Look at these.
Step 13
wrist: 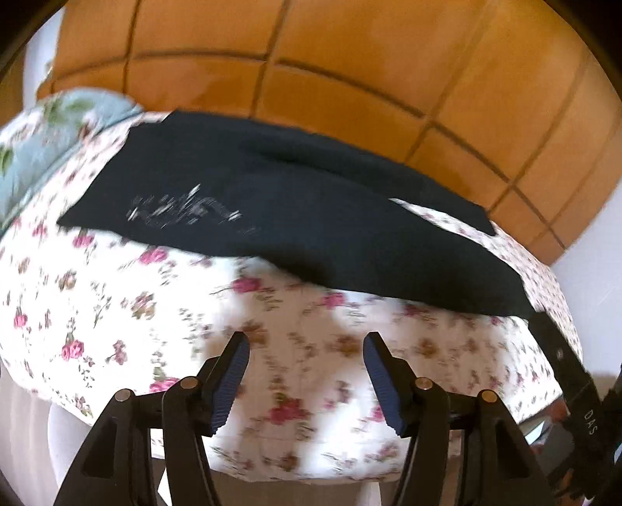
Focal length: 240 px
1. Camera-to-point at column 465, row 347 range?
I'd say 0.245 m.
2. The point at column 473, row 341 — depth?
That's 0.255 m.
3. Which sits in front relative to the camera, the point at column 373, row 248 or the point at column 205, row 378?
Closer: the point at column 205, row 378
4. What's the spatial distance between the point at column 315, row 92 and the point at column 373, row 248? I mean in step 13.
0.385 m or so.
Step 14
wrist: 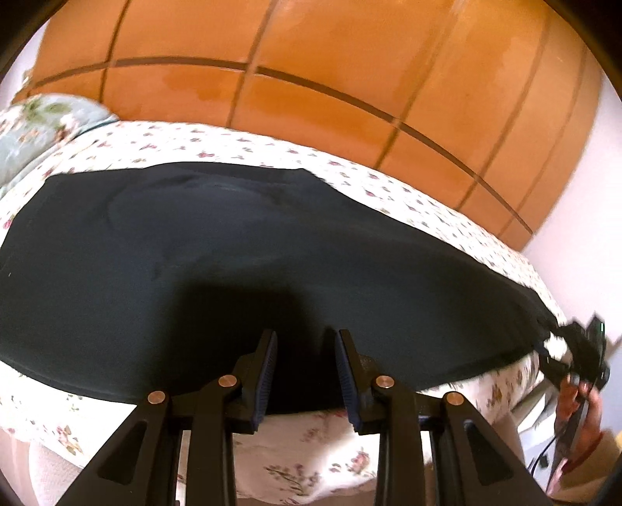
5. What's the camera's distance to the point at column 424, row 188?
It's 0.639 m away.
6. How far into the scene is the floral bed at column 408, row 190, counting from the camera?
It's about 0.531 m away.
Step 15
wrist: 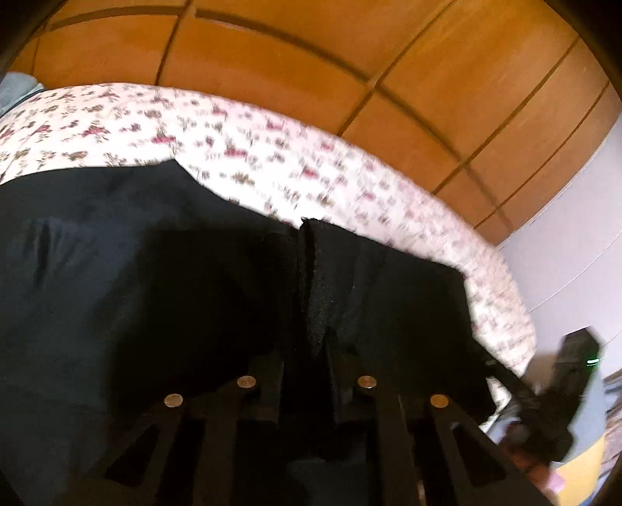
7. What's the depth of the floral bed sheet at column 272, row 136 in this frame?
Roughly 0.304 m from the viewpoint.
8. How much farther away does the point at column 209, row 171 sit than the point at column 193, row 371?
That's about 0.104 m.
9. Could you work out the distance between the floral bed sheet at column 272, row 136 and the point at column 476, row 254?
Straight line: 0.631 m.
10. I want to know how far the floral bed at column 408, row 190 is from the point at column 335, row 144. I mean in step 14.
Approximately 0.212 m.
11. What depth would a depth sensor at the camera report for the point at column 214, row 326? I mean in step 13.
Roughly 0.181 m from the viewpoint.
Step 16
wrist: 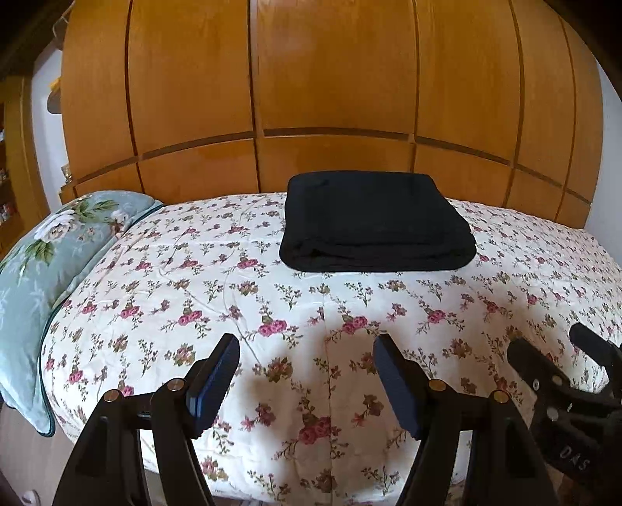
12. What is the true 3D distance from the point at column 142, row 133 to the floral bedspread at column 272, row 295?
Roughly 0.621 m in a straight line.
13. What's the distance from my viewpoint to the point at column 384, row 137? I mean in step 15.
Looks like 0.468 m.
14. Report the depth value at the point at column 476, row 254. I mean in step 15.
Looks like 0.574 m.
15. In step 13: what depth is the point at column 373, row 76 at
Estimated at 0.370 m.
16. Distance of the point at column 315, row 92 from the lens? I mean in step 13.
Maybe 0.413 m.
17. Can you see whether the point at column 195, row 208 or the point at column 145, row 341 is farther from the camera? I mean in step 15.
The point at column 195, row 208, it's more distant.
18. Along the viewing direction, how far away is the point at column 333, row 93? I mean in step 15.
It's about 0.371 m away.
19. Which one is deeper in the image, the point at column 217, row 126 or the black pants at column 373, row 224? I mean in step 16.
Looks like the point at column 217, row 126.
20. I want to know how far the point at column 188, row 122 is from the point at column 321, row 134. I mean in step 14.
I get 0.321 m.
